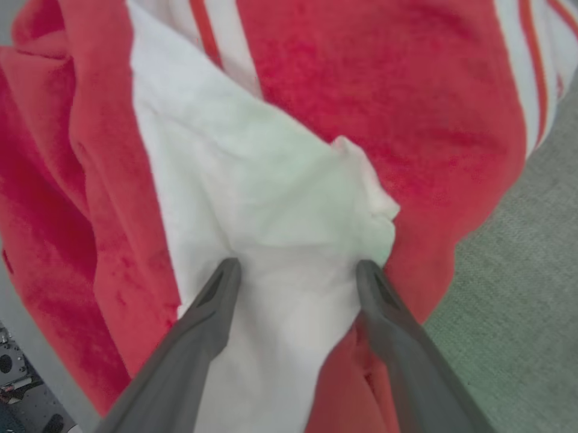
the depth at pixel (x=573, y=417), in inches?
The depth is 3.7 in.
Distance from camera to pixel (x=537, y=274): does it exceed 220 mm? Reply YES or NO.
NO
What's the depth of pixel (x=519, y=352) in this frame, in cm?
It's about 10.0 cm away.
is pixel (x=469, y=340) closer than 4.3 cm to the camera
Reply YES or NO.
NO
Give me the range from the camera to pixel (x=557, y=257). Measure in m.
Looks like 0.101 m.
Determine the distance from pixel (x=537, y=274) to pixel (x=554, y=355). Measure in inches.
1.1 in
